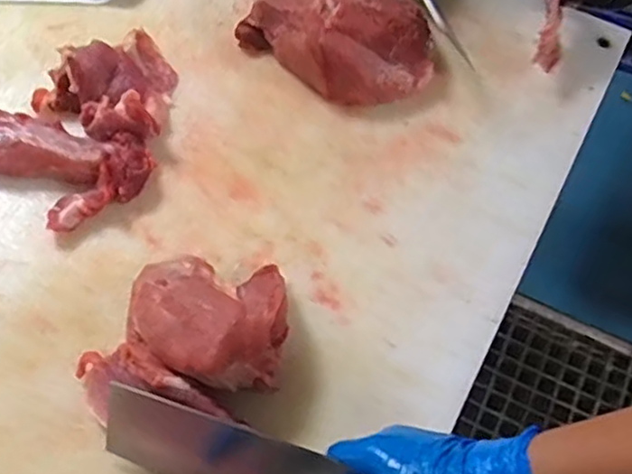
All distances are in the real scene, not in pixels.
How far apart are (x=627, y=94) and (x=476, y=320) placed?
1.162 m

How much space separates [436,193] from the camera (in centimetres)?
66.5

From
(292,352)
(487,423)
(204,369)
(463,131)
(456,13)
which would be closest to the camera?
(204,369)

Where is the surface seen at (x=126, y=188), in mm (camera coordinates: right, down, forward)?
(-174, -45, 627)

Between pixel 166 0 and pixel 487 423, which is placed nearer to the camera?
pixel 166 0

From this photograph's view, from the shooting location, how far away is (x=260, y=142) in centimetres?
67.5

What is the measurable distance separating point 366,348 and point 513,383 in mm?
839

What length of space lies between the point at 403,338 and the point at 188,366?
18.7 cm

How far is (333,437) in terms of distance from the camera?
0.558 metres

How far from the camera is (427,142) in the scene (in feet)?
2.256

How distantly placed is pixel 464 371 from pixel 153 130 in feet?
1.174

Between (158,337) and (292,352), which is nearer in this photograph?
(158,337)

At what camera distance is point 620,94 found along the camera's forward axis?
1.565 m

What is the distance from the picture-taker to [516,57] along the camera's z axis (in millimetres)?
723

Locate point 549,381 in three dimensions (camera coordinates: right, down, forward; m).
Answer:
(0.433, 0.267, 1.346)

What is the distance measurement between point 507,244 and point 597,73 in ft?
0.743

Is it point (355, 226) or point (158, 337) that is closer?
point (158, 337)

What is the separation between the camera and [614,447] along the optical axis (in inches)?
15.83

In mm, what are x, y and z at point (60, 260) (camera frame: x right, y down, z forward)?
(-230, 21, 612)

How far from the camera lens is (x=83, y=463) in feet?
1.777

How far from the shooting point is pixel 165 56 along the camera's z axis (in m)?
0.721

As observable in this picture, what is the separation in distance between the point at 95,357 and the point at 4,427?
0.087 m

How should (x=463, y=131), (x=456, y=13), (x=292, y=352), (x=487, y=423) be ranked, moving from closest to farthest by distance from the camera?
(x=292, y=352) → (x=463, y=131) → (x=456, y=13) → (x=487, y=423)
